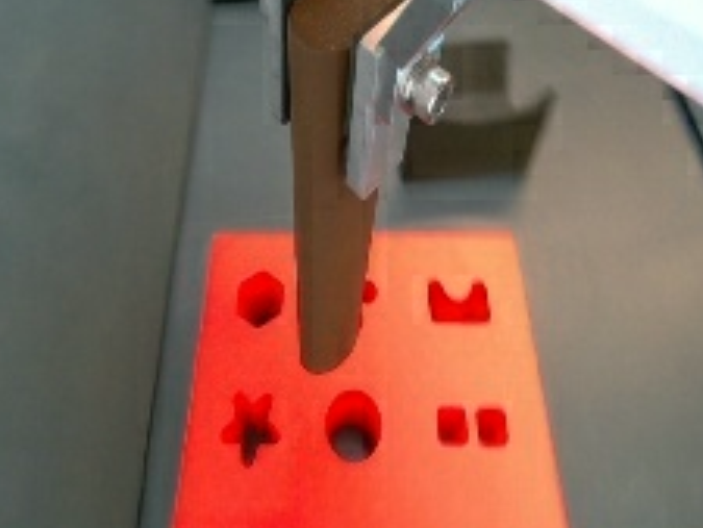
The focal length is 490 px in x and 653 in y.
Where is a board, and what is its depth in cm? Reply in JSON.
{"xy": [413, 498], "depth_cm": 28.9}
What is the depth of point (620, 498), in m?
0.327
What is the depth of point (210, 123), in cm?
51.0
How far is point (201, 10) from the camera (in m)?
0.576
